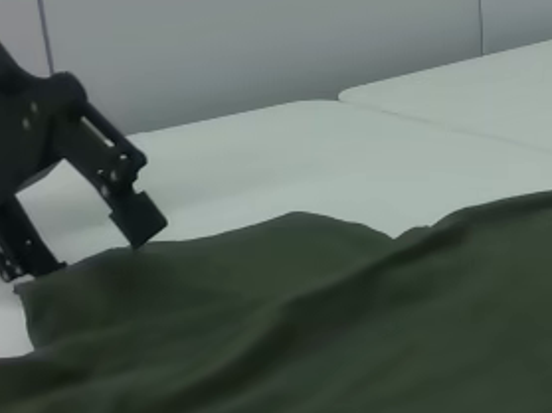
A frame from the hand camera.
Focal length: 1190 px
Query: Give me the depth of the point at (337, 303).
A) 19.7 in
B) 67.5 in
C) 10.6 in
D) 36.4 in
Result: A
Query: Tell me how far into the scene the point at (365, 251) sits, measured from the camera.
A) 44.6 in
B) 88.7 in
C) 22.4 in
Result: C
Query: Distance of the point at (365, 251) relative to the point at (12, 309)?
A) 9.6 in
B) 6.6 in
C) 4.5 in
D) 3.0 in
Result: B
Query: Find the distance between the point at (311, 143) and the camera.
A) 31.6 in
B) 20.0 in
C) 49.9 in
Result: A
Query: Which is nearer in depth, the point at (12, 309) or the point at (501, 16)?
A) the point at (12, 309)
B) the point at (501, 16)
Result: A
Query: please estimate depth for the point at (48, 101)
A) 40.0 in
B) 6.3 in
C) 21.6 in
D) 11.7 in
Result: C
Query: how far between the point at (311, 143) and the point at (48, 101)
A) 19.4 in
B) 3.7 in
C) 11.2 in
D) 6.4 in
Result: C
